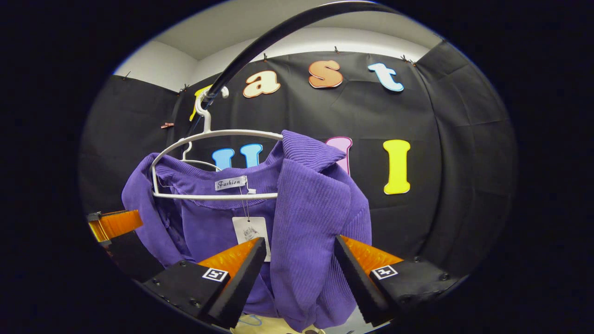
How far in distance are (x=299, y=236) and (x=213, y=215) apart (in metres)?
0.14

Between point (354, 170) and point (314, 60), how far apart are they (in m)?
0.79

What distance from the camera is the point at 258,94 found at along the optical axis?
2.369 feet

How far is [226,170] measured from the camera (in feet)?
0.70

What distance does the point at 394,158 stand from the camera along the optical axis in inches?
22.84

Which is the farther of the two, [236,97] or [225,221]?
[236,97]

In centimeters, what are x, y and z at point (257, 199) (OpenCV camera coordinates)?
(-5.4, 4.4, 19.1)

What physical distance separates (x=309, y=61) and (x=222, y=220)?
39.60 inches

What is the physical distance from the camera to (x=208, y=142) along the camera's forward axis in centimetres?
75.9

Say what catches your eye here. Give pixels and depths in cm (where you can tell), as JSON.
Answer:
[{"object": "black rail", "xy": [260, 46]}, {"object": "purple ribbed sweater", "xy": [311, 200], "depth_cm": 13.9}, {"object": "paper tag", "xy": [250, 229], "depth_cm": 18.7}, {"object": "empty white hanger", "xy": [195, 161]}]

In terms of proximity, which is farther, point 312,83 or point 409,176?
point 312,83

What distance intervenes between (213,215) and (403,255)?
0.92 meters

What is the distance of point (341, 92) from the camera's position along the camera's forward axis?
2.119 ft

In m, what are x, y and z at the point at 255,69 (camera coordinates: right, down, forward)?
(-0.284, -0.761, 0.739)

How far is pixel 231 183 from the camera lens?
7.76 inches

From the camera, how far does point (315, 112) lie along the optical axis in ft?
2.19

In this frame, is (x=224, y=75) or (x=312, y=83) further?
(x=312, y=83)

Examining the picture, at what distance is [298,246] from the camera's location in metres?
0.13
